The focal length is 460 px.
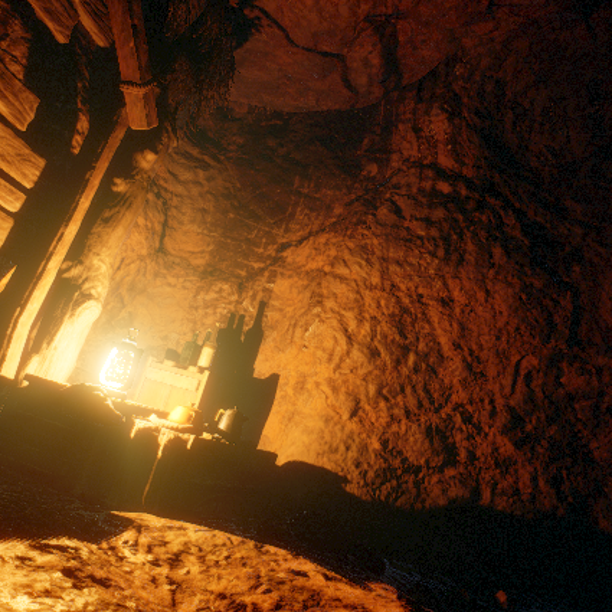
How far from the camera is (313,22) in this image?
14.7 ft

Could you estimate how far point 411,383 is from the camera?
432cm

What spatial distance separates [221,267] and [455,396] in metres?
2.90

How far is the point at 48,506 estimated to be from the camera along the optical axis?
204cm

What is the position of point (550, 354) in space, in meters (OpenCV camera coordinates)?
(2.29, 0.46, 4.29)

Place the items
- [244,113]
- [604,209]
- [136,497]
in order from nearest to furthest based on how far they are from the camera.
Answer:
[136,497] < [604,209] < [244,113]

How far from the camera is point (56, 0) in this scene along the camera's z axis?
3098 mm

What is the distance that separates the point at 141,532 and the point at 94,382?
3097 millimetres

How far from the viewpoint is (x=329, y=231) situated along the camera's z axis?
5.11 m

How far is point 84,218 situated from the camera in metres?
3.72

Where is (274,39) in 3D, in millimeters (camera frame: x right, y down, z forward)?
(-332, -2799, 4851)

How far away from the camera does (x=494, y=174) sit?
15.2 ft

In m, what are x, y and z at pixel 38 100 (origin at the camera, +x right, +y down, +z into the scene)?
(-1.80, -1.38, 3.11)

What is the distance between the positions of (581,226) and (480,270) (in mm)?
1038

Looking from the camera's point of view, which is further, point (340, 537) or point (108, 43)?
point (108, 43)

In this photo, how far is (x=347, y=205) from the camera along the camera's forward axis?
17.0ft

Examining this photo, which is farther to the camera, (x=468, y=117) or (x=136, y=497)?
(x=468, y=117)

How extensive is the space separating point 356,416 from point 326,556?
1467 millimetres

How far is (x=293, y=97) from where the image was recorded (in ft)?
18.4

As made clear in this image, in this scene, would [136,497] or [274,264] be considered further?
[274,264]

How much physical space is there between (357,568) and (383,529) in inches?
39.9

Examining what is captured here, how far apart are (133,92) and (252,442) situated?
285 cm

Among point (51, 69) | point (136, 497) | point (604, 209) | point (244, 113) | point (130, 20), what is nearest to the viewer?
point (136, 497)
